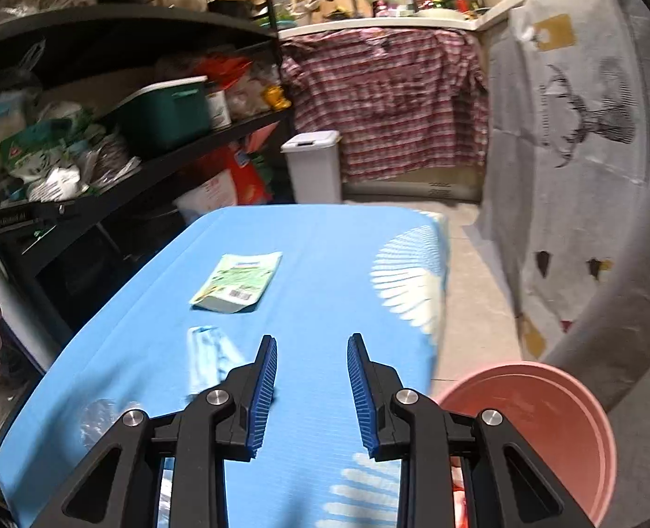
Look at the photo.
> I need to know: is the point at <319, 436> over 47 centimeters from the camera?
no
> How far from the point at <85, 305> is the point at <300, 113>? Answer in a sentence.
My estimate is 107.3 centimeters.
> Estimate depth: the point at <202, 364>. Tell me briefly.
About 24.0 centimeters.
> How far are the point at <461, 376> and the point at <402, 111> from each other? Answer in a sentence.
I get 97.3 centimeters.
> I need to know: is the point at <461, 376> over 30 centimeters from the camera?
yes
